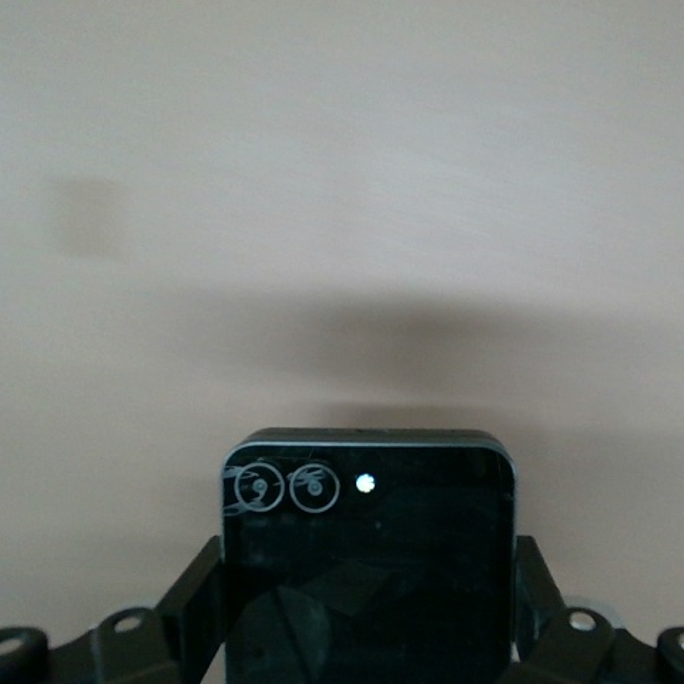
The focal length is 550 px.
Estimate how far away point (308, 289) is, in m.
0.21
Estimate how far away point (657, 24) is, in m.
0.19
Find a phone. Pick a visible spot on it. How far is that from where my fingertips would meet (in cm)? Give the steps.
Where the fingertips would meet: at (371, 557), depth ≈ 16.4 cm
Phone: at (368, 540), depth ≈ 13.1 cm
Ahead = object depth - fingertip depth = 13.1 - 16.4 = -3.3 cm
Right of the fingertips ≈ 0.1 cm
Down from the fingertips ≈ -1.6 cm
Total distance = √(ahead² + right² + down²) = √((-3.3)² + 0.1² + (-1.6)²) = 3.7 cm
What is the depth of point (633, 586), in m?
0.23
